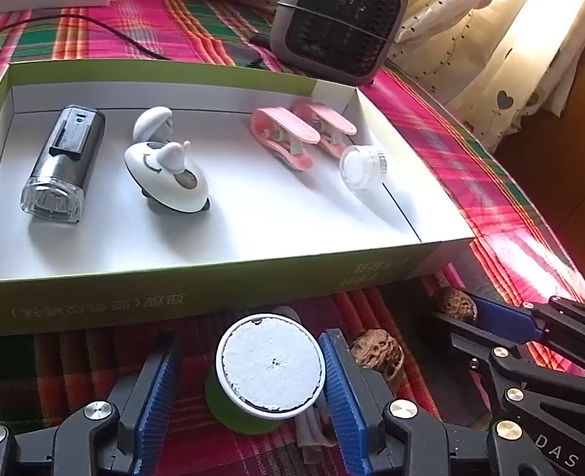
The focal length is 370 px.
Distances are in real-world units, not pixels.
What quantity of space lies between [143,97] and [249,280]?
145 mm

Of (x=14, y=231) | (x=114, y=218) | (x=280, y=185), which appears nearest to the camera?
(x=14, y=231)

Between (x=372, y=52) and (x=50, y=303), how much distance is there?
346 mm

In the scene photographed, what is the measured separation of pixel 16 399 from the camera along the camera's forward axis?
8.8cm

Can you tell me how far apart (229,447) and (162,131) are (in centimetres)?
14.8

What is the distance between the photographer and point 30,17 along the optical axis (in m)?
0.258

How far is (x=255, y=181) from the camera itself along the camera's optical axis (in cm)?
20.1

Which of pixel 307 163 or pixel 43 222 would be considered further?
pixel 307 163

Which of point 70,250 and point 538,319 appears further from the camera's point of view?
point 538,319

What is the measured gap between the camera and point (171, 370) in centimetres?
10.0

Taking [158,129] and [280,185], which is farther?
[280,185]

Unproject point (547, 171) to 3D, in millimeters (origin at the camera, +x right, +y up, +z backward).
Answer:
(739, 190, -860)

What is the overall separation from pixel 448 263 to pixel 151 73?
0.209 meters

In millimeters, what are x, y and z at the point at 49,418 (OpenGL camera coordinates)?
(-78, -60, -90)

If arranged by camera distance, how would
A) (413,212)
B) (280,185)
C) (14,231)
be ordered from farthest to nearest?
(413,212) → (280,185) → (14,231)

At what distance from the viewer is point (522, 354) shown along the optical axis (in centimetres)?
13.9

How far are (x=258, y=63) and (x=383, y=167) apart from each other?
0.547 ft

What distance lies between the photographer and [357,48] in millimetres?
322

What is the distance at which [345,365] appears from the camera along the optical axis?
9.9 cm

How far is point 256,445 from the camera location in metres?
0.114

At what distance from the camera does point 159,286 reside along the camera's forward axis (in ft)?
0.353

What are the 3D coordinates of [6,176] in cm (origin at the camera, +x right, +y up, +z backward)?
(-13.7, 3.1, -13.6)

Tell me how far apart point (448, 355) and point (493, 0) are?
2.601ft
